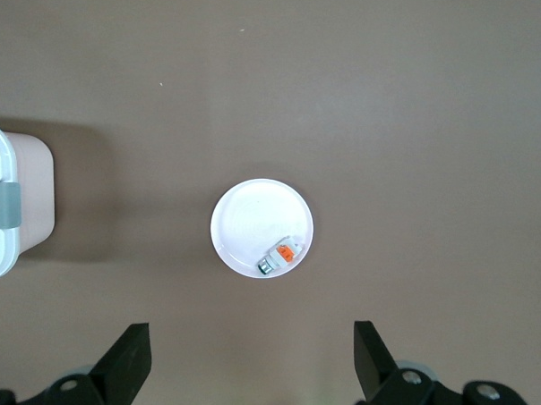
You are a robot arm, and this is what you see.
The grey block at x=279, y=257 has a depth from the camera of 625mm.
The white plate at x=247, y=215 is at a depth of 631mm.
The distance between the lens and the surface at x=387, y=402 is 91mm.
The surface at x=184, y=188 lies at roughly 632mm from the camera.
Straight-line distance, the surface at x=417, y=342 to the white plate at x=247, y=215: 423mm.
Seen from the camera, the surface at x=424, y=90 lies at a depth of 604mm.
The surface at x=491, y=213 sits 637mm from the camera.
